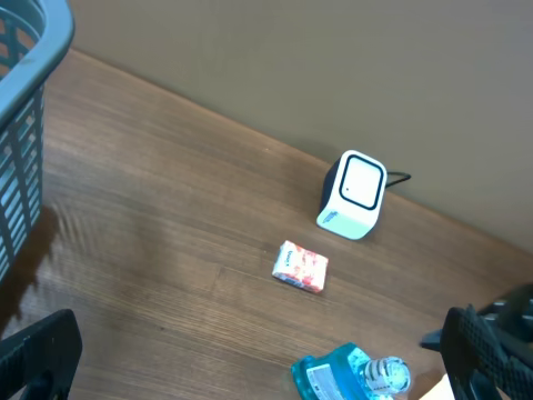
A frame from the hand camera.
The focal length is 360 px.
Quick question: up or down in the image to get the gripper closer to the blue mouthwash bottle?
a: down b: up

a

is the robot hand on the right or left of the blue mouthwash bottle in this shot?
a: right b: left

b

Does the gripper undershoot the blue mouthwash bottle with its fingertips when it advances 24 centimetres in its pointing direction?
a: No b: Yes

a

